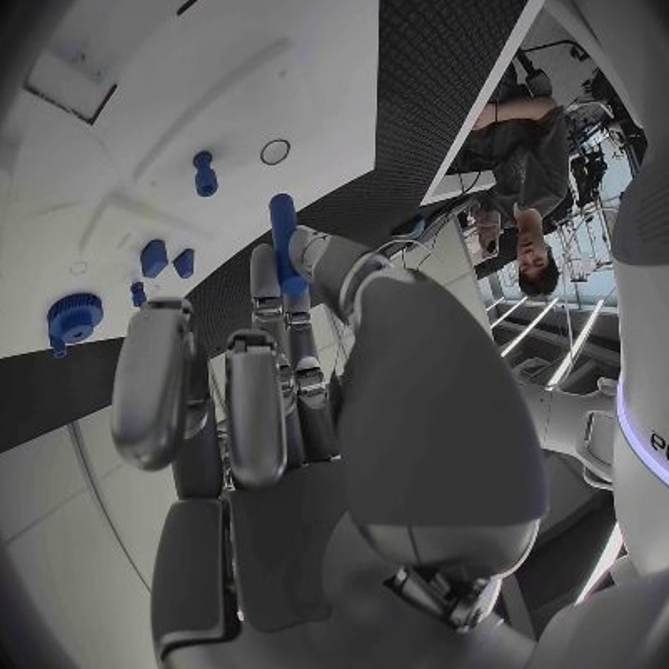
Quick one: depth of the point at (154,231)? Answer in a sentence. The point at (154,231) has a depth from the camera of 0.135 m.
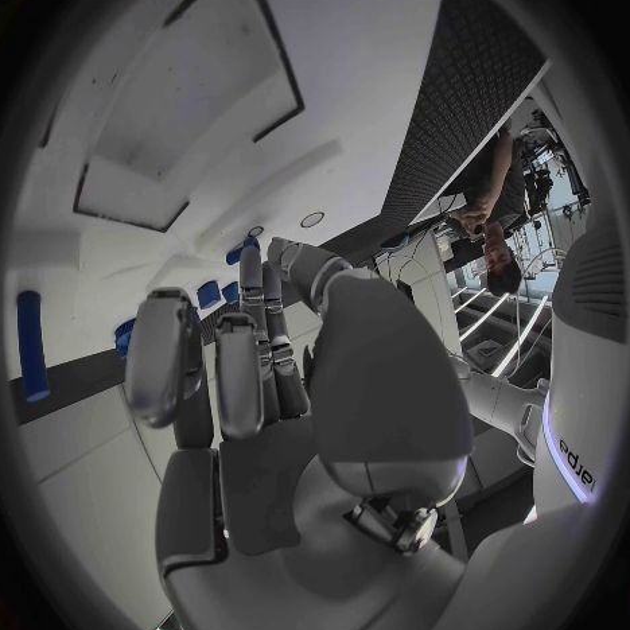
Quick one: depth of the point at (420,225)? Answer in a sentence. The point at (420,225) has a depth from the camera of 0.521 m.
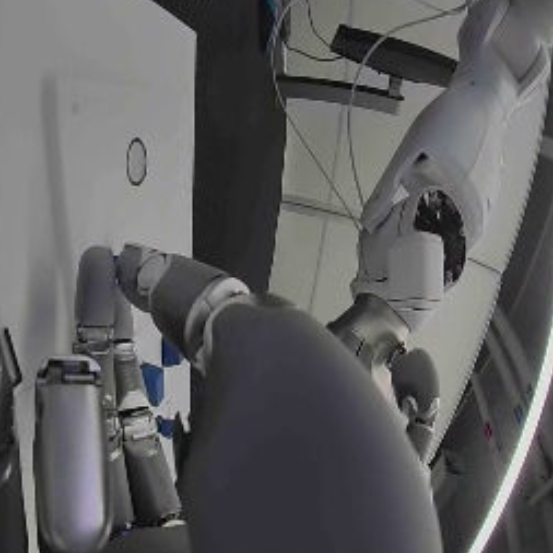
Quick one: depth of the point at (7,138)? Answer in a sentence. The point at (7,138) has a depth from the camera of 0.071 m.
